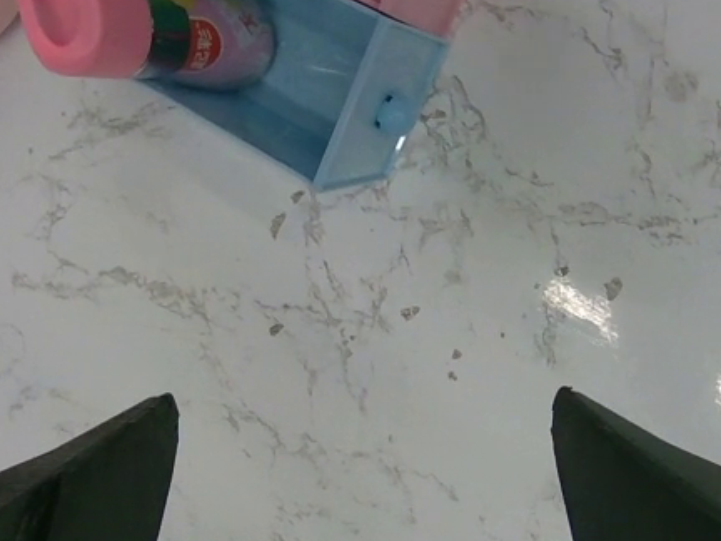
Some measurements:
> Give an estimate of the distance between the spot at (110, 156) and the spot at (494, 465).
[A] 29.9 centimeters
[B] 63.3 centimeters
[A]
> Determine the distance from the spot at (506, 476) to the spot at (227, 483).
[A] 34.7 centimeters
[B] 10.0 centimeters
[C] 18.6 centimeters
[C]
> What's the depth to the spot at (326, 419)?
[A] 38.5 centimeters
[B] 21.3 centimeters
[C] 11.8 centimeters
[A]
> In three-dimensional space, how far apart are the spot at (326, 419) and the spot at (633, 119)?
[A] 10.6 centimeters
[B] 23.0 centimeters
[B]
> Okay, how far behind the spot at (633, 119) does the spot at (196, 134) sit?
[A] 4.8 centimeters
[B] 9.4 centimeters
[C] 2.5 centimeters
[B]
> In terms of distance to the camera, which is greater: the spot at (227, 483) or the spot at (494, 465)?
[A] the spot at (494, 465)
[B] the spot at (227, 483)
[B]
> Compute the depth of the spot at (506, 476) in camera coordinates.
[A] 34.5 centimeters
[B] 9.1 centimeters
[C] 17.7 centimeters
[A]
